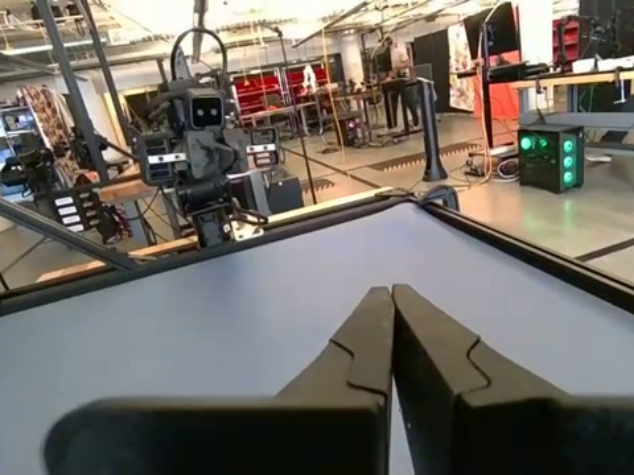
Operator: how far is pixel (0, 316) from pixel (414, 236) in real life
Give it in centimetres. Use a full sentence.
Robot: The straight-line distance between pixel (414, 236) and pixel (0, 316) is 65.0 cm.
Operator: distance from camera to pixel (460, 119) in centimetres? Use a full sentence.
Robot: Pixel (460, 119) is at a depth of 516.1 cm.
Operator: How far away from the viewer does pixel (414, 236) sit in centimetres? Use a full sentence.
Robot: Pixel (414, 236) sits 65.3 cm from the camera.
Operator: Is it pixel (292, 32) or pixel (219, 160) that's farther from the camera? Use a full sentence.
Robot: Of pixel (292, 32) and pixel (219, 160), the one sitting further away is pixel (292, 32).
